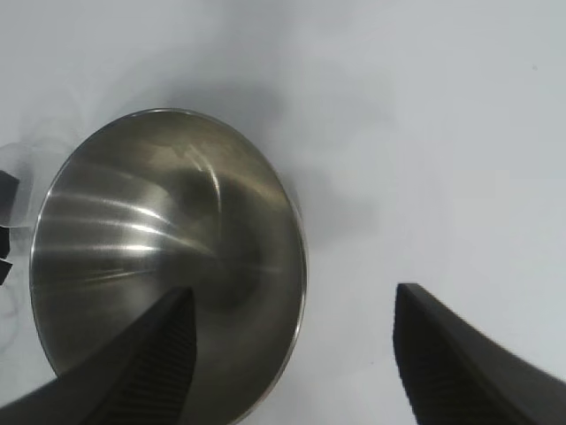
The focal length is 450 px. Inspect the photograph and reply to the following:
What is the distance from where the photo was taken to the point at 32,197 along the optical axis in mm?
424

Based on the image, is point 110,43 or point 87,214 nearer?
point 87,214

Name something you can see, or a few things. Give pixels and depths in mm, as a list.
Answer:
- rice container (169, 230): 357 mm

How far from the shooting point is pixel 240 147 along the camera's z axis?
29.2 cm

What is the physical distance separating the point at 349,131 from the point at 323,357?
6.62 inches

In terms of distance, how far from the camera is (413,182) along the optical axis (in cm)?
32.7

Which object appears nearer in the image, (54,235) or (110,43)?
(54,235)

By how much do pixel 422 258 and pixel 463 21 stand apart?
0.574 feet

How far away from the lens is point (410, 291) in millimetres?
110

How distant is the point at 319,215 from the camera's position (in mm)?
343

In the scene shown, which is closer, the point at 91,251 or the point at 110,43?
the point at 91,251

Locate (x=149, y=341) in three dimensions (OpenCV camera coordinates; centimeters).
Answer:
(-2.7, 2.7, 8.9)

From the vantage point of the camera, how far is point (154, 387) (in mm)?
89

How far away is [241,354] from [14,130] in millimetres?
317

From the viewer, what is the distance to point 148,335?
0.301 ft

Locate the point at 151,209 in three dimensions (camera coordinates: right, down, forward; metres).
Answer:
(-0.104, 0.005, 0.352)

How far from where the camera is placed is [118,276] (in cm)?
34.0

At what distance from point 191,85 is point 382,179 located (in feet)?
0.60
